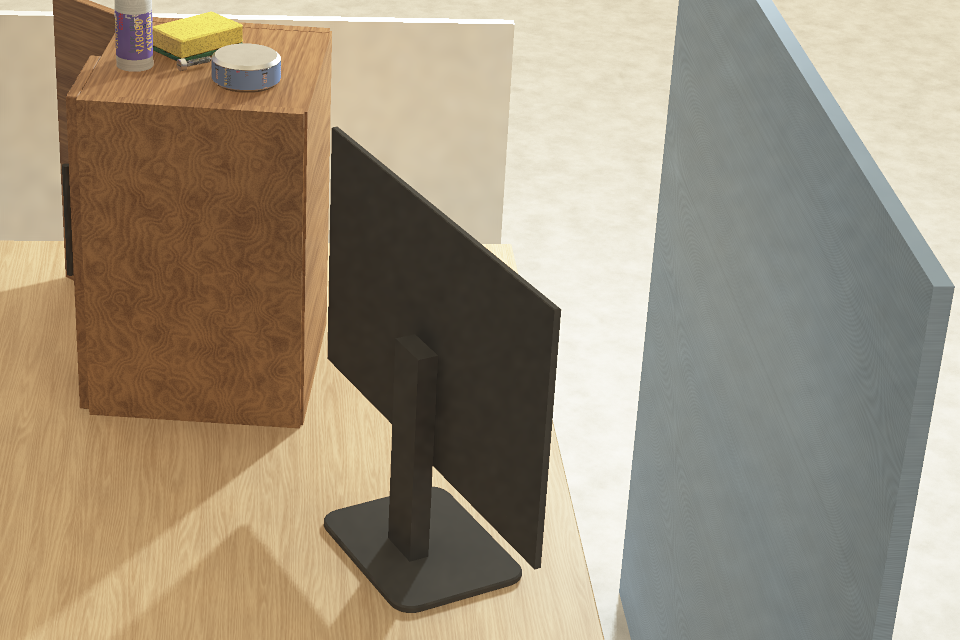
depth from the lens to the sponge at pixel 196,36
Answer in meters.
2.61 m
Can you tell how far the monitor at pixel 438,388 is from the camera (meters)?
2.32 m
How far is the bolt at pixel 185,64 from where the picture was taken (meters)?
2.58 m
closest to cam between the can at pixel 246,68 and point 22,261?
the can at pixel 246,68
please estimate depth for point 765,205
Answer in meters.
2.52 m
